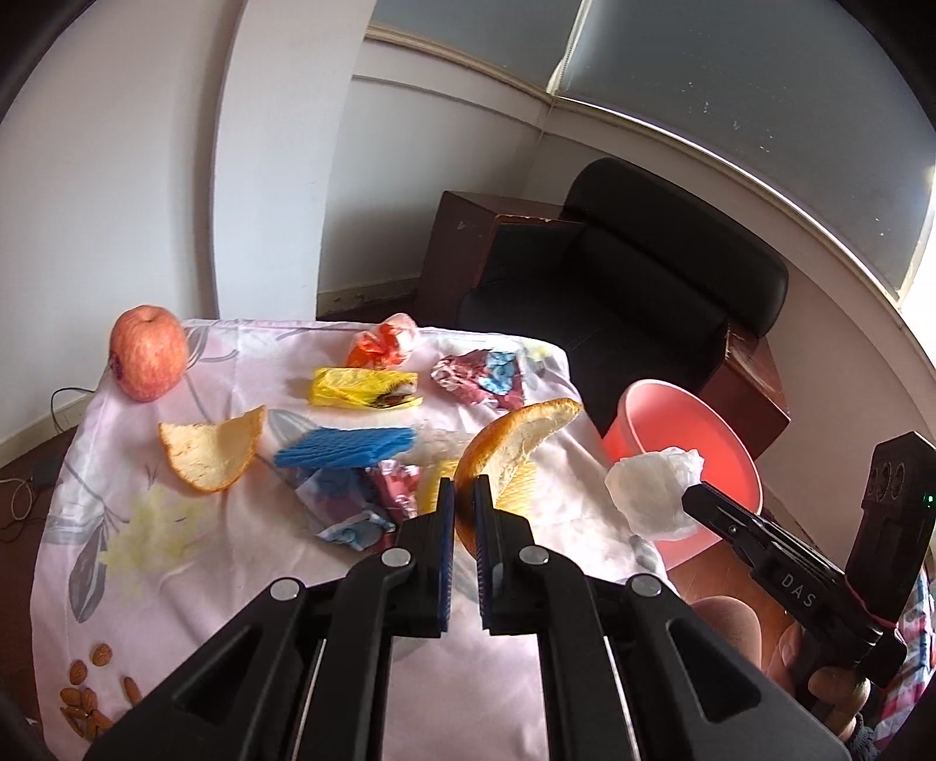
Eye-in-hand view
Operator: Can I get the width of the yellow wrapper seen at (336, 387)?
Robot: 3 centimetres
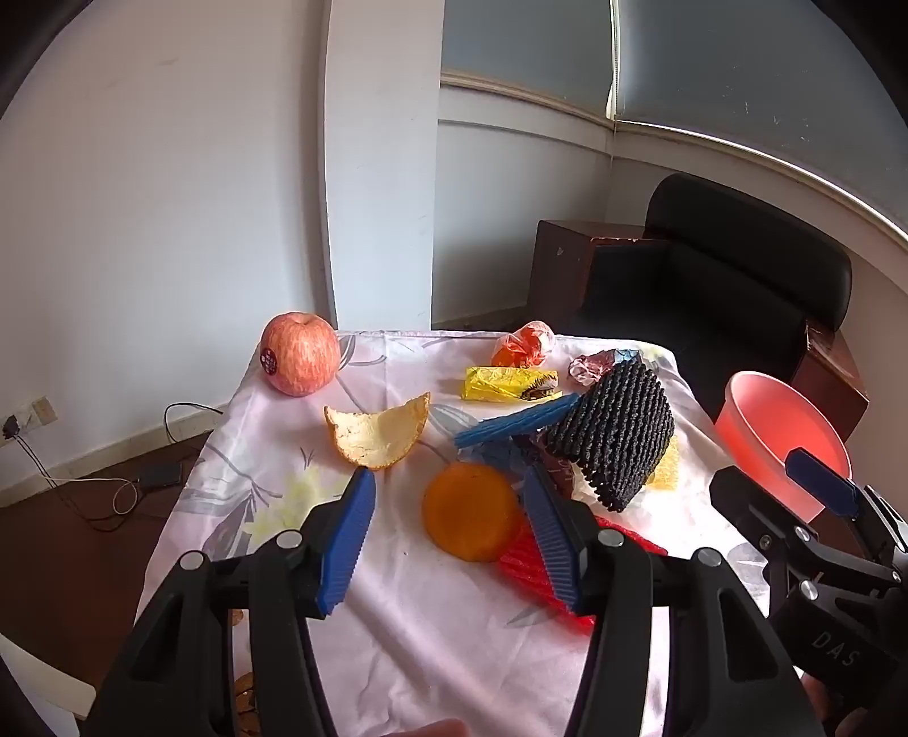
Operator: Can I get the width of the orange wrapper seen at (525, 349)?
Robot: 4 centimetres
